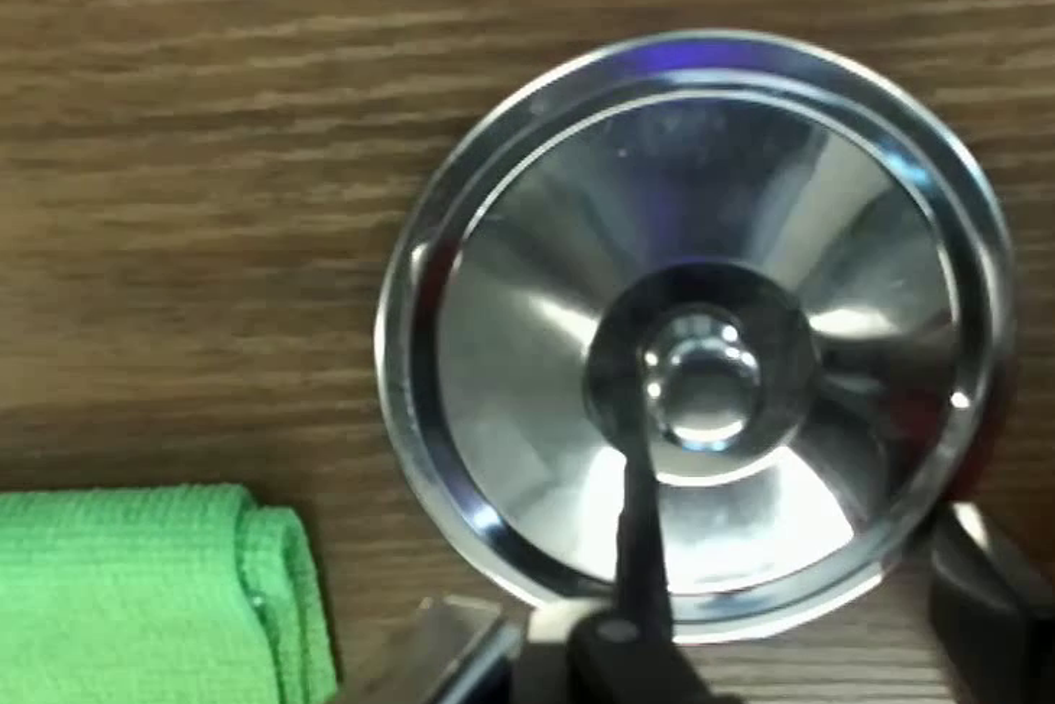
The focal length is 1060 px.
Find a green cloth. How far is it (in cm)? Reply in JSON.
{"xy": [22, 665], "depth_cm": 17.4}
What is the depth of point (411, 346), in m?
0.162
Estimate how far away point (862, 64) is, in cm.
15.0
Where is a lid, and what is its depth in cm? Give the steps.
Pixel: (710, 221)
Edges: (395, 253), (996, 406)
Apparent size = sqrt((996 - 395)^2 + (406 - 253)^2) = 620 px
True size ≈ 9.6 cm
Distance from the camera = focal length * true size / apparent size = 1060 * 9.6 / 620 = 16.4 cm
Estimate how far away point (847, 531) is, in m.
0.176
